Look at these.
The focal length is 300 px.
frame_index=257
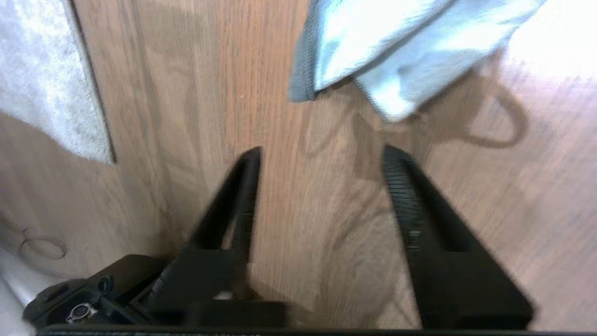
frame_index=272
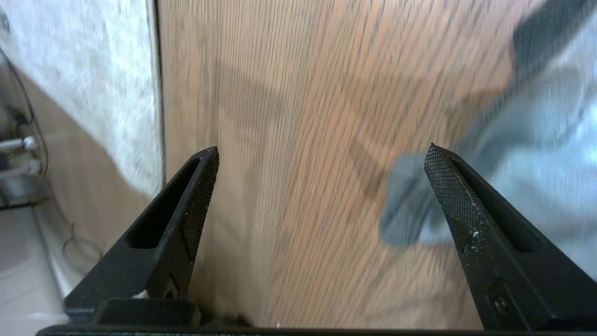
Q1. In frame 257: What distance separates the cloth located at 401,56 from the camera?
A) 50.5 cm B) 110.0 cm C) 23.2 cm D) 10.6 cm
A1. C

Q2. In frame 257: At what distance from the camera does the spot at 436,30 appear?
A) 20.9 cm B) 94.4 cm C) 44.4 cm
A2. A

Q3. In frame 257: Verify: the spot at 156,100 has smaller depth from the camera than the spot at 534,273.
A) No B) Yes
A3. A

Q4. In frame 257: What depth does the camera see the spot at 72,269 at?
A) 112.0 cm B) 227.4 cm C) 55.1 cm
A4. A

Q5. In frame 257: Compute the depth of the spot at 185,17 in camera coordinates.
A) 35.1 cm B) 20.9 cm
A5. A

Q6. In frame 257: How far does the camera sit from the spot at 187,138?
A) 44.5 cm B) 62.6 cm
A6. A

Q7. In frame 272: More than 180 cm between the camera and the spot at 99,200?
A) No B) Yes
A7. A

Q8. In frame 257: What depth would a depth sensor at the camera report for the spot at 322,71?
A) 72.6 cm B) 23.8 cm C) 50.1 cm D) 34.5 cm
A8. B

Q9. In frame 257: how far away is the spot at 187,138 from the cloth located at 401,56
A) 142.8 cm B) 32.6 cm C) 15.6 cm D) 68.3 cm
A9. B

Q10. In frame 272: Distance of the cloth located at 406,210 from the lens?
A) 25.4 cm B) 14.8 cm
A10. A

